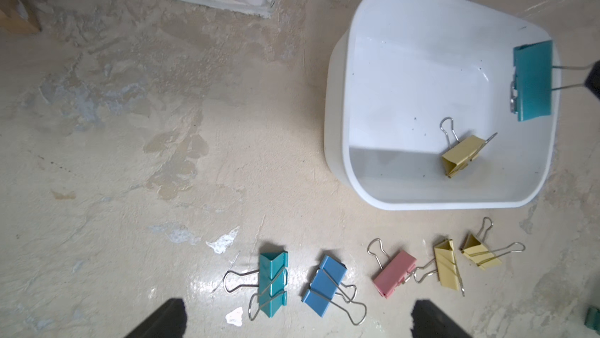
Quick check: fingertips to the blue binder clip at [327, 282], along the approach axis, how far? 10.5 cm.
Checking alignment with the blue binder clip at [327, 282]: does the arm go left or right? Hmm, right.
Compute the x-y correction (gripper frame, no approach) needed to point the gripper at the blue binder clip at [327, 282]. It's 2.6 cm to the right and 10.7 cm down in the gripper's frame.
